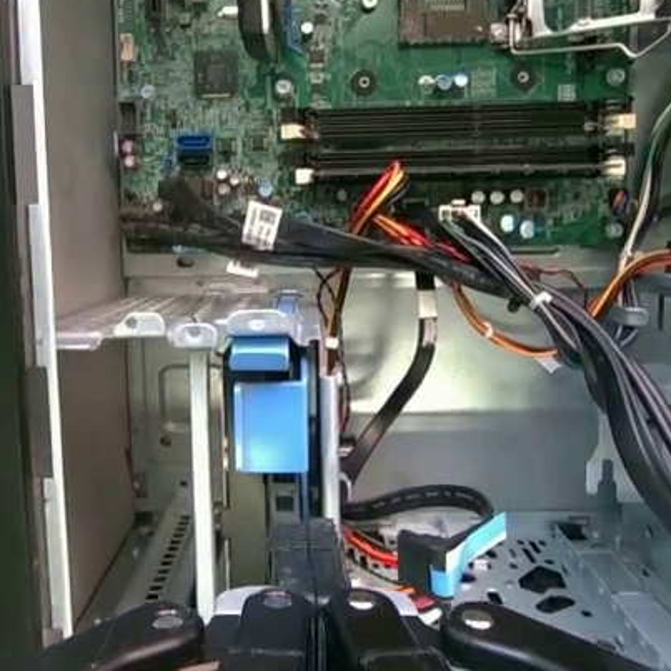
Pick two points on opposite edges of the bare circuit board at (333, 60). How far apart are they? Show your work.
Real span ~ 24.1 cm
Endpoints: (119, 60), (626, 60)
Span in the image = 626 - 119 = 507 px
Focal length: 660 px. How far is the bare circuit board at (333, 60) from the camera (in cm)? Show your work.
Distance = focal length * real span / span in the image = 660 * 24.1 / 507 = 31.4 cm
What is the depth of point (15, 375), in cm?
17.6
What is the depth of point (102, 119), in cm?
30.6
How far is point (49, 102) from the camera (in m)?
0.244
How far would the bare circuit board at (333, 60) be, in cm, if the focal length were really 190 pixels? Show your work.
Distance = focal length * real span / span in the image = 190 * 24.1 / 507 = 9.0 cm
